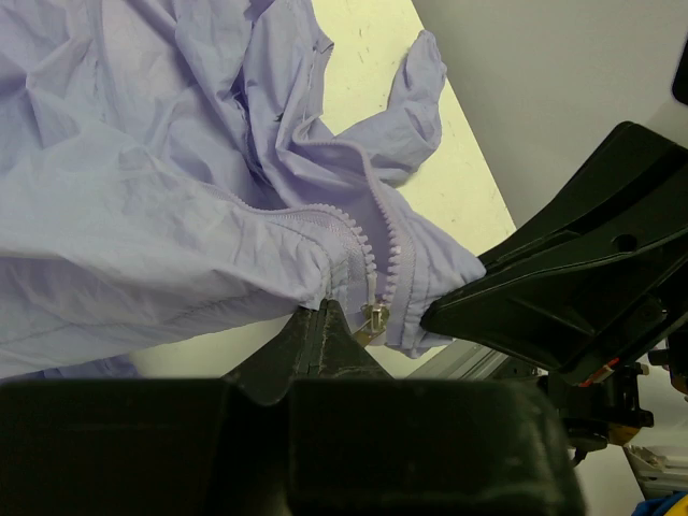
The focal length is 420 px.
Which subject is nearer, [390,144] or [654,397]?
[654,397]

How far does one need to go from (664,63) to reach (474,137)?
242 millimetres

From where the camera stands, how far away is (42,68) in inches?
10.97

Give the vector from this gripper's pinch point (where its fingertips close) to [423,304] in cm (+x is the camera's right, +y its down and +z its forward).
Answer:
(4.0, 0.0, 1.6)

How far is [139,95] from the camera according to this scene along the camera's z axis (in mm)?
335

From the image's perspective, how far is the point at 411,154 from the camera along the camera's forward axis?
0.498 meters

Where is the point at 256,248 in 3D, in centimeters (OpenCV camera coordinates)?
(-3.1, -0.5, 16.7)

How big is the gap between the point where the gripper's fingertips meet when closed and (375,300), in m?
0.030

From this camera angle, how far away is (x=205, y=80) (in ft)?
1.157

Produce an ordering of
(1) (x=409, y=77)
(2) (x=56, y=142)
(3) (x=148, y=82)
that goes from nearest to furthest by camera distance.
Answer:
1. (2) (x=56, y=142)
2. (3) (x=148, y=82)
3. (1) (x=409, y=77)

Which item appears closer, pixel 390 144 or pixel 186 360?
pixel 186 360

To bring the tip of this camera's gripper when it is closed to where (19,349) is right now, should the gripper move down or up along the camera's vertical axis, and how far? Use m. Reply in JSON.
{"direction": "down", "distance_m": 0.023}

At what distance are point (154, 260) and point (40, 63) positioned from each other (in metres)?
0.217

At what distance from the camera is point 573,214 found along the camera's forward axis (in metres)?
0.167

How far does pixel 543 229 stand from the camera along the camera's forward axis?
0.553 feet

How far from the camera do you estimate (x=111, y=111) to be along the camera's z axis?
0.315 m

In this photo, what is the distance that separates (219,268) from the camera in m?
0.162

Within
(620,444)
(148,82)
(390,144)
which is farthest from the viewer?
(390,144)

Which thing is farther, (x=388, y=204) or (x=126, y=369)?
(x=126, y=369)

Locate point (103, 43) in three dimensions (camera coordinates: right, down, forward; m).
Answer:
(-0.183, -0.172, 0.329)

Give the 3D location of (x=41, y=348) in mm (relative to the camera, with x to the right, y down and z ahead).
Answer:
(-136, 40, 193)

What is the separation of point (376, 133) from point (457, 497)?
479 mm

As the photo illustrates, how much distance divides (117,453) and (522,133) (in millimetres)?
739

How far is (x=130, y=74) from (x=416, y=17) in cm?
49.4

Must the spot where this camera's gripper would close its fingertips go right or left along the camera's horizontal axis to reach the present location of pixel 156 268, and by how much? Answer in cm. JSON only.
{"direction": "left", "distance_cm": 6.4}

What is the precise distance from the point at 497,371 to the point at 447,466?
511 mm

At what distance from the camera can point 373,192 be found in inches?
7.82
